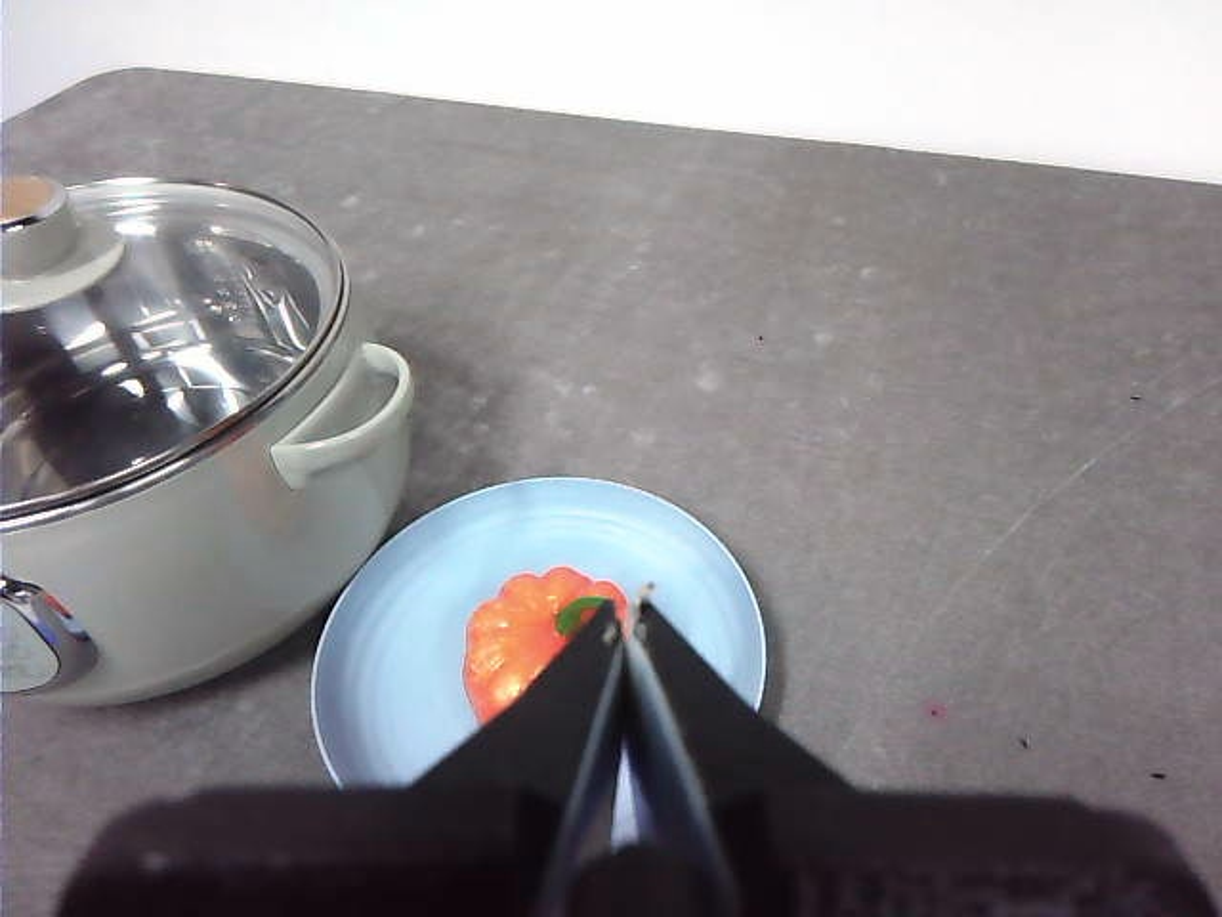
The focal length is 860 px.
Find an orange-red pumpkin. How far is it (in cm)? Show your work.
Location: (518, 637)
Edge pixels: (464, 676), (592, 579)
Apparent size = sqrt((592 - 464)^2 + (676 - 579)^2) = 161 px
True size ≈ 6.6 cm
Distance = focal length * true size / apparent size = 860 * 6.6 / 161 = 35.3 cm
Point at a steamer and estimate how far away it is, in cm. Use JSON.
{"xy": [170, 556], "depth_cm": 32.7}
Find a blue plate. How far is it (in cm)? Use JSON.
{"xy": [411, 629], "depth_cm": 41.5}
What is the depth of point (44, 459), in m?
0.44
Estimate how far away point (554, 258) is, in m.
0.64
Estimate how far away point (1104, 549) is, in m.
0.44
